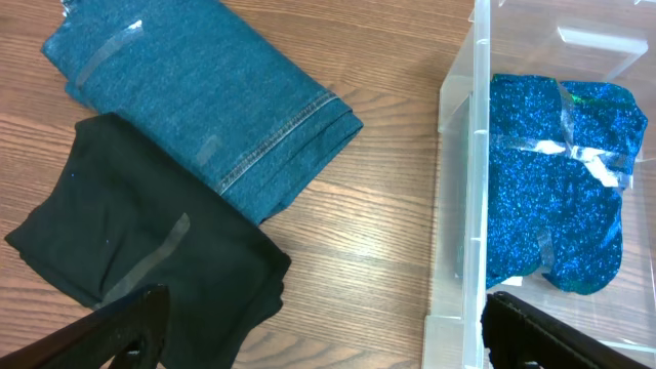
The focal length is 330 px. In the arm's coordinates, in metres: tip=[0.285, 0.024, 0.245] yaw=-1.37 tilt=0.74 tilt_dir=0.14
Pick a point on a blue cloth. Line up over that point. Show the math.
Blue cloth: at (560, 185)
Where the gripper would land: (312, 286)
Gap right in the picture ≈ 0.238 m
Gap up in the picture ≈ 0.098 m
Picture right, in the arm's axes = (cos(yaw), sin(yaw)) = (cos(-1.37), sin(-1.37)) = (0.199, -0.980)
Picture up, in the arm's axes = (-sin(yaw), cos(yaw)) = (0.980, 0.199)
Move = gap right · picture right + gap up · picture up = 0.238 · (0.199, -0.980) + 0.098 · (0.980, 0.199) = (0.143, -0.214) m
Target = tip + move = (0.285, 0.024) + (0.143, -0.214) = (0.428, -0.190) m
Distance to move = √(0.143² + (-0.214)²) = 0.257 m
Lined up already (within 0.02 m)? 0.257 ≥ 0.02, so no
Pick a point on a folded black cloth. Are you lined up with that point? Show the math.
Folded black cloth: at (133, 236)
Where the gripper would land: (312, 286)
Gap right in the picture ≈ -0.164 m
Gap up in the picture ≈ 0.043 m
Picture right, in the arm's axes = (cos(yaw), sin(yaw)) = (cos(-1.37), sin(-1.37)) = (0.199, -0.980)
Picture up, in the arm's axes = (-sin(yaw), cos(yaw)) = (0.980, 0.199)
Move = gap right · picture right + gap up · picture up = -0.164 · (0.199, -0.980) + 0.043 · (0.980, 0.199) = (0.010, 0.169) m
Target = tip + move = (0.285, 0.024) + (0.010, 0.169) = (0.295, 0.193) m
Distance to move = √(0.010² + 0.169²) = 0.169 m
Lined up (within 0.02 m)? 0.169 ≥ 0.02, so no
